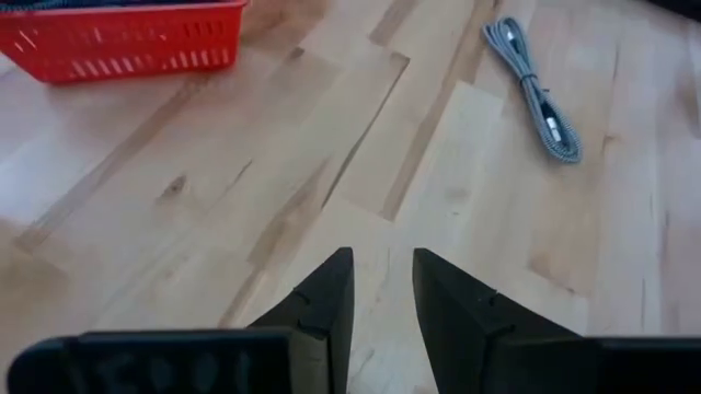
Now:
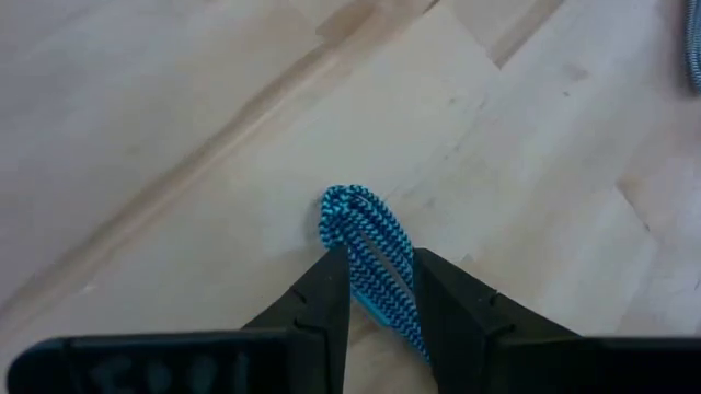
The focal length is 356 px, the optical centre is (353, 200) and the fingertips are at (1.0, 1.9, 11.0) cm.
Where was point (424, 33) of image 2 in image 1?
[327, 224]
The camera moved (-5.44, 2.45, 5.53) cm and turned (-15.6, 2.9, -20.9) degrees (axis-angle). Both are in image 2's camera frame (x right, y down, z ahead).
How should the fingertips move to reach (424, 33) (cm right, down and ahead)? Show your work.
Match in image 1: (327, 224)
Lens distortion: small
Without the rotation = (327, 224) rotated by (15.6, -2.9, 20.9) degrees = (319, 113)
Parallax in x = 319 - 424 = -105 px
Pixels from centre = 319 - 353 = -34 px
Depth = (focal length · move right - pixels from centre · move ahead) / parallax = (356 · (-5.44) - (-34) · 5.53) / (-105) = (-1936.64 - (-188.02)) / (-105) = -1748.62 / (-105) = 16.7 cm
Right of the camera = (x - centre x) · depth / focal length = (424 - 353) · 16.7 / 356 = 3.3 cm
Down from the camera = (y - centre y) · depth / focal length = (33 - 200) · 16.7 / 356 = -7.8 cm
From the fingertips = (right, down, depth) - fingertips = (3.3, -7.8, 16.7) - (1.0, 1.9, 11.0) = (2.3, -9.7, 5.7) cm
Is that point where the fingertips would close? no
